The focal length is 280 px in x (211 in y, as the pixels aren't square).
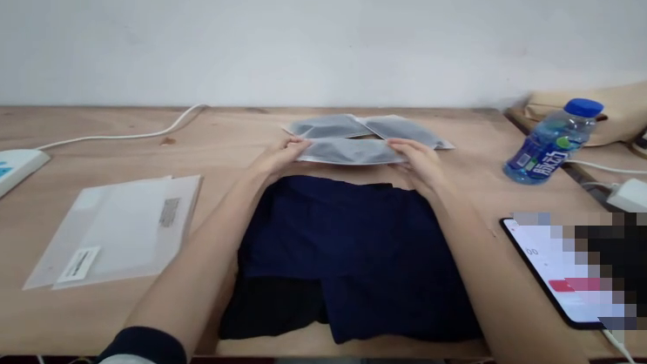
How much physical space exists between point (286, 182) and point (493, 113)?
22.55 inches

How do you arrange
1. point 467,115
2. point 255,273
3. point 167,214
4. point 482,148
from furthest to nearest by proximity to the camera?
point 467,115
point 482,148
point 167,214
point 255,273

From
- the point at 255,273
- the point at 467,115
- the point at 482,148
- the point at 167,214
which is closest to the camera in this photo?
the point at 255,273

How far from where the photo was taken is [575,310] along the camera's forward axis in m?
0.36

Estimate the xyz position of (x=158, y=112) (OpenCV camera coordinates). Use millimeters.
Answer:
(-399, -219, 649)

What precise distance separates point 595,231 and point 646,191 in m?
0.15

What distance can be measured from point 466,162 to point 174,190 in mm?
536

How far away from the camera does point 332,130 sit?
22.08 inches

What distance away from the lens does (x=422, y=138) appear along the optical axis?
54.0 centimetres

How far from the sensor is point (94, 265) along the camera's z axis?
1.396ft

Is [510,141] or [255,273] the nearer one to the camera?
[255,273]

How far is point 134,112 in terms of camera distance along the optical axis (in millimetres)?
641

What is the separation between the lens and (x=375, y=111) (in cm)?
65.9

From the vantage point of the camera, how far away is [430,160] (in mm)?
387

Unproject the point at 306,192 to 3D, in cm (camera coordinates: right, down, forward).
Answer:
(-2.7, 1.9, 46.4)

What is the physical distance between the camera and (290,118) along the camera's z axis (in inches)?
24.69

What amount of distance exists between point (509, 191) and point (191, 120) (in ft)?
2.22

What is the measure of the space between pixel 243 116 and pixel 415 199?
449 millimetres

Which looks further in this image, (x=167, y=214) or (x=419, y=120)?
(x=419, y=120)

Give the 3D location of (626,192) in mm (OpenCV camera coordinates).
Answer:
(475, 19, 445)

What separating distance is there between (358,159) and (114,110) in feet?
1.99

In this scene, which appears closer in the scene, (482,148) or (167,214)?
(167,214)

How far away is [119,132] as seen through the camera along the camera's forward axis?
600mm
